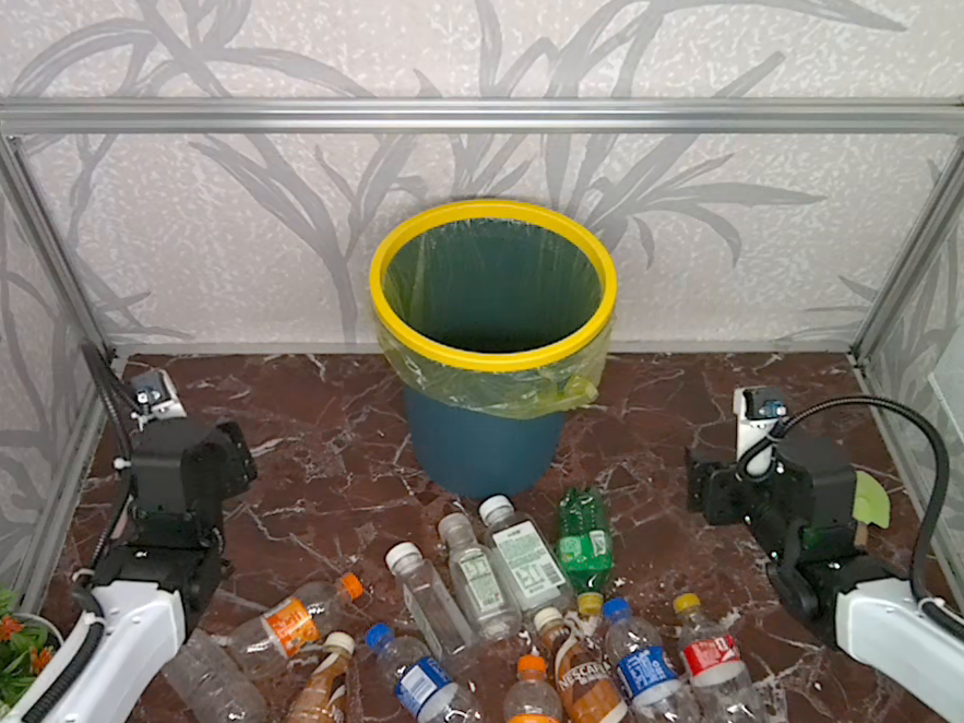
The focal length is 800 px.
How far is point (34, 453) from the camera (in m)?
1.108
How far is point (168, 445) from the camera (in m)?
0.645
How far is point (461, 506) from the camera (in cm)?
105.9
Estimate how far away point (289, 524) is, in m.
1.045
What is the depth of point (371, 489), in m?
1.083
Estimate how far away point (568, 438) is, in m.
1.133
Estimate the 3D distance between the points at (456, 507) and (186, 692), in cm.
39.7
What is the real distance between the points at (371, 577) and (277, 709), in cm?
18.9
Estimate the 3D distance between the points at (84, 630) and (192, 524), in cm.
12.4
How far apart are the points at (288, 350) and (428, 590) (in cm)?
48.7
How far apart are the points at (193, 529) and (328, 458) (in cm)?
46.8
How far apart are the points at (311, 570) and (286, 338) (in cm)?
43.0
